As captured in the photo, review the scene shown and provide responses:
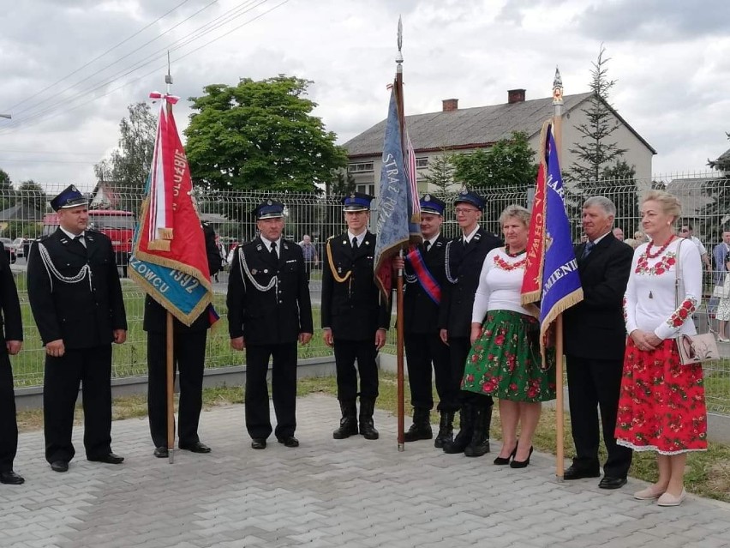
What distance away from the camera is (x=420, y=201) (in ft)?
23.6

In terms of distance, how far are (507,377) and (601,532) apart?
150 centimetres

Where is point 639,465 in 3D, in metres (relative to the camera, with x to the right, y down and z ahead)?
(2.10, 1.46, 6.37)

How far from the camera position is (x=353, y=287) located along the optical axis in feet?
23.7

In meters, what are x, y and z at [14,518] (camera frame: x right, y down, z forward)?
(-2.17, 1.51, 5.17)

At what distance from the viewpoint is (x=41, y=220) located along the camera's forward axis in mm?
8453

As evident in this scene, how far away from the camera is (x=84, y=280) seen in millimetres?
6367

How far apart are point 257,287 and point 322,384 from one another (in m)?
3.35

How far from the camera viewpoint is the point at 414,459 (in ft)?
21.8

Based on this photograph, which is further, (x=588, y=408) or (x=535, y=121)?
(x=535, y=121)

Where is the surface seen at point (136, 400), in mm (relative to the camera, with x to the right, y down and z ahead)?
(-2481, 1368, 9062)

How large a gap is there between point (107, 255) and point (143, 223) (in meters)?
0.38

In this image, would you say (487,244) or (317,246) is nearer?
(487,244)

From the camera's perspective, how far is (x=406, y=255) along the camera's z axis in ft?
23.6

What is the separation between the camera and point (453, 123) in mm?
48219

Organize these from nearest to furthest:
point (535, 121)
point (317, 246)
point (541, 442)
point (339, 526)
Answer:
point (339, 526)
point (541, 442)
point (317, 246)
point (535, 121)

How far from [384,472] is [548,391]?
4.48 feet

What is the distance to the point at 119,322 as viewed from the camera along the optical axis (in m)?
6.58

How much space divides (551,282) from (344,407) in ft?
8.13

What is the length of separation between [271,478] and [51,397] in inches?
71.0

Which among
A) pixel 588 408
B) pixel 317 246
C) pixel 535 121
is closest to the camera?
pixel 588 408

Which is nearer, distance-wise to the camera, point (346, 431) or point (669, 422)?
point (669, 422)

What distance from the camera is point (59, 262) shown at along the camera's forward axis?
6289 mm
